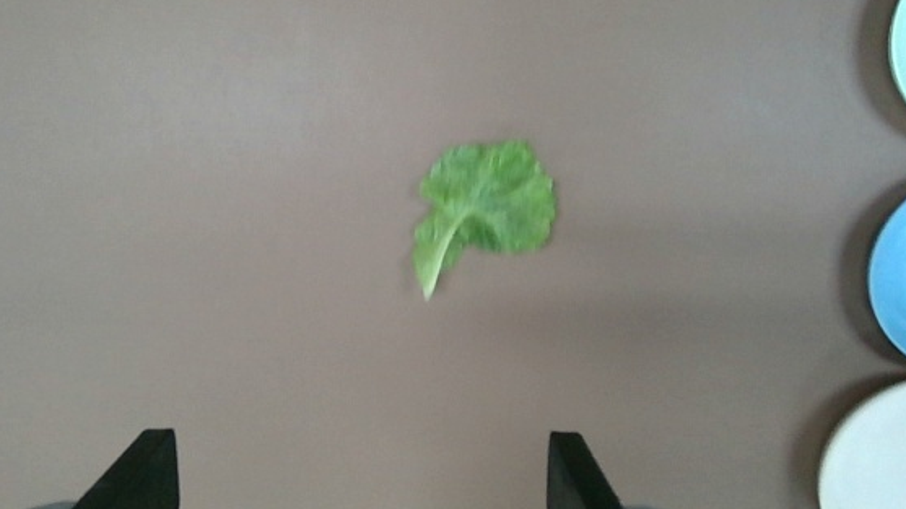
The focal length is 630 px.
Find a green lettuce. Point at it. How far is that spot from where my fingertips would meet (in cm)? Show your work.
Where the fingertips would meet: pixel (362, 468), depth ≈ 16.4 cm
Green lettuce: pixel (482, 207), depth ≈ 61.7 cm
Forward = object depth - fingertip depth = 61.7 - 16.4 = 45.3 cm
Right of the fingertips ≈ 8.9 cm
Down from the fingertips ≈ -8.4 cm
Straight-line distance = sqrt(forward^2 + right^2 + down^2) = sqrt(45.3^2 + 8.9^2 + (-8.4)^2) = 46.9 cm
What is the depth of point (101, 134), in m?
0.648
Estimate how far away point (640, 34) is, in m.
0.599
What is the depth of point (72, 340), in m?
0.678
